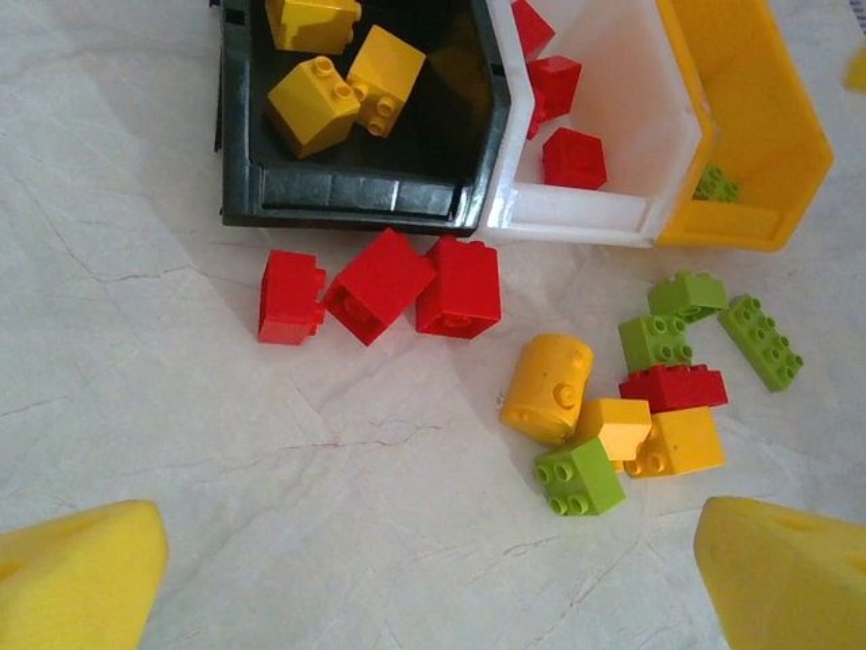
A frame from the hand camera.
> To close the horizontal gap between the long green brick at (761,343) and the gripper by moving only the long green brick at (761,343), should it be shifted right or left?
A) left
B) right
A
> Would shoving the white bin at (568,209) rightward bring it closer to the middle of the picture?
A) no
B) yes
A
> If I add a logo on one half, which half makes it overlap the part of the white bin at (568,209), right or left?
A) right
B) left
A
